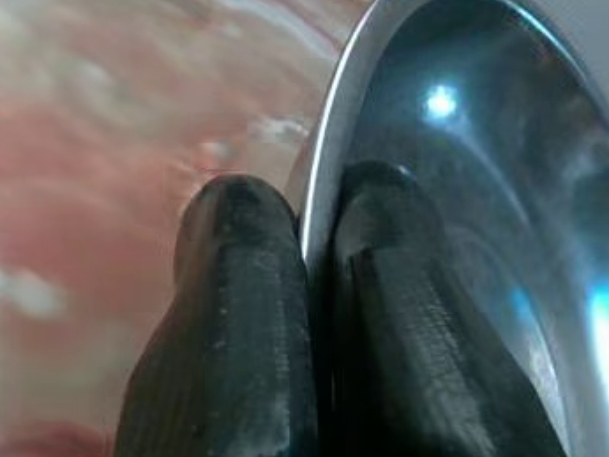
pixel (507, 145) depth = 19.9 centimeters.
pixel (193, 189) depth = 29.5 centimeters.
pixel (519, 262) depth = 20.8 centimeters.
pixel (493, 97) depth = 18.7 centimeters.
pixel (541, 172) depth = 20.8 centimeters.
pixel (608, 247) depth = 22.0 centimeters.
